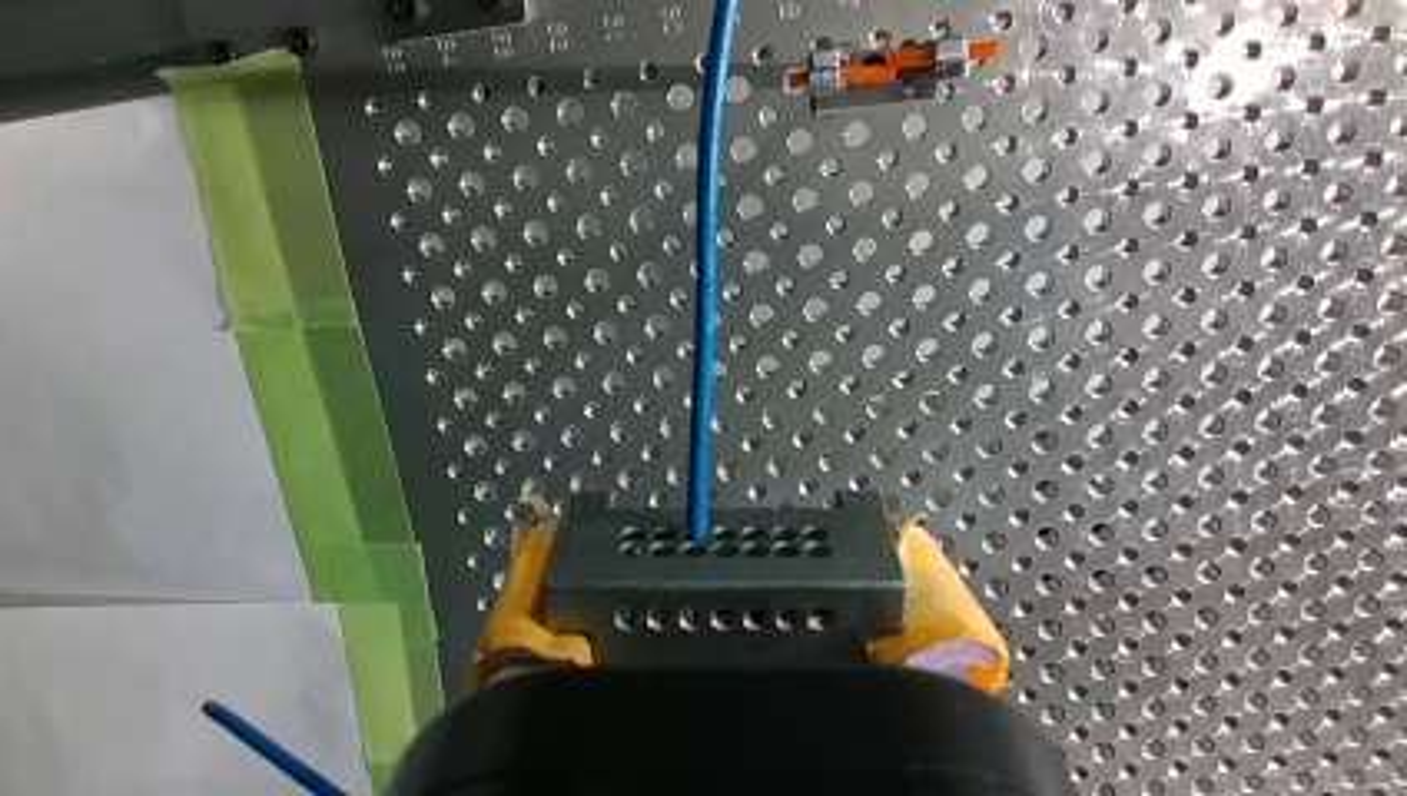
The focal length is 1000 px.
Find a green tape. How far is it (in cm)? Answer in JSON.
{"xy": [247, 117], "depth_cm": 36.6}
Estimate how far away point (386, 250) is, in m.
0.377
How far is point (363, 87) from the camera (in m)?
0.359
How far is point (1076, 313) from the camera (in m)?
0.363
